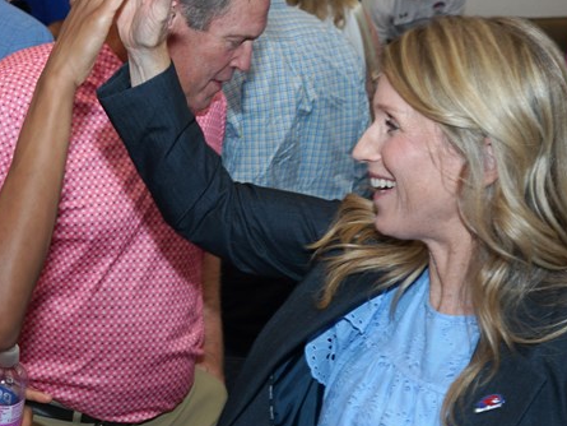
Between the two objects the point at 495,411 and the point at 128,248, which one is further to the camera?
the point at 128,248

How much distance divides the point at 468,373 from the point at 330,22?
2.36m

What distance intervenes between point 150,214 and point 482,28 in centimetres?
77

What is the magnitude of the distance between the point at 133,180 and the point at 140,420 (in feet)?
1.44

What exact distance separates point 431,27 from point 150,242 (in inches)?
29.3

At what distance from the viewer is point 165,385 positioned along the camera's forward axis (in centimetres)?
225

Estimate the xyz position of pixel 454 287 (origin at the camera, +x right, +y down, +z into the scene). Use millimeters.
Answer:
(211, 93, 1656)

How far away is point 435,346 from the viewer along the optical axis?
1638 mm

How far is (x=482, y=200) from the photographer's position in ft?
5.15

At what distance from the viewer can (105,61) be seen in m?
2.16

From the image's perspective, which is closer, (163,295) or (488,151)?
(488,151)

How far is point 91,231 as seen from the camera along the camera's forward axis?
6.88 feet

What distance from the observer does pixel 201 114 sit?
226 centimetres

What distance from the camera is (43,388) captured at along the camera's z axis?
2183 mm

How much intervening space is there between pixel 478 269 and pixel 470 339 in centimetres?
9

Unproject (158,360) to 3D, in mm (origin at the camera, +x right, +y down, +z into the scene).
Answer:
(-215, 254, 2218)

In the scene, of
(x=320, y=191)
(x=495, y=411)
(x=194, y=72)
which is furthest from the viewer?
(x=320, y=191)

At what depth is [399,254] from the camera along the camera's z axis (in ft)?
5.68

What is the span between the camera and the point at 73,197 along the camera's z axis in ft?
6.82

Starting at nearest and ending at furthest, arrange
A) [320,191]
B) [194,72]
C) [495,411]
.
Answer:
[495,411]
[194,72]
[320,191]

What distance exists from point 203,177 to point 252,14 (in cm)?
43

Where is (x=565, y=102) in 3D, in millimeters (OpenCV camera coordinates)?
(329, -130, 1578)

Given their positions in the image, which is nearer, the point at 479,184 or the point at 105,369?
the point at 479,184
